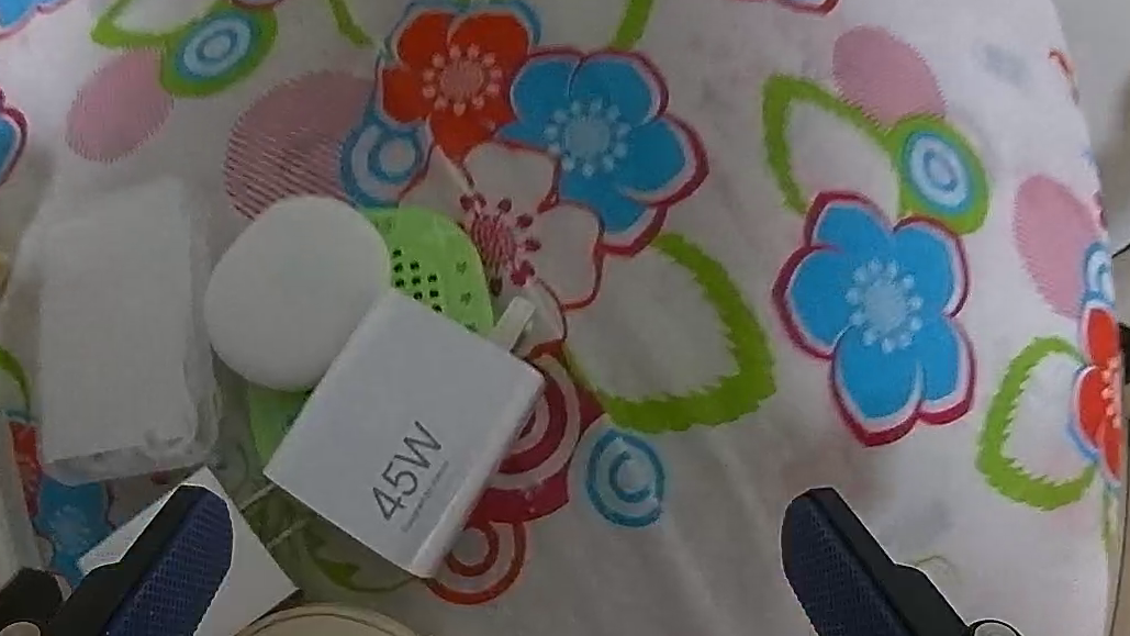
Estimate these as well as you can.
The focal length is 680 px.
<question>Not the length, the width: how wide is the charger located at (402, 431)? Use meters.</question>
<answer>~0.046 m</answer>
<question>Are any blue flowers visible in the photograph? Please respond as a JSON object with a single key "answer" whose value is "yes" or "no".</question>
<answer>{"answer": "yes"}</answer>
<question>how far is it the charger located at (402, 431) to the puck located at (292, 288)
Use meters.</question>
<answer>~0.053 m</answer>
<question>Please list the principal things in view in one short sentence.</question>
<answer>In view are a white charger marked 45W, a white round object, a green perforated object, a white rectangular block, a printed fabric and two gripper fingers.</answer>
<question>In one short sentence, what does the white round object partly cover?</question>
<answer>The white round object lies on top of part of a green object with small holes.</answer>
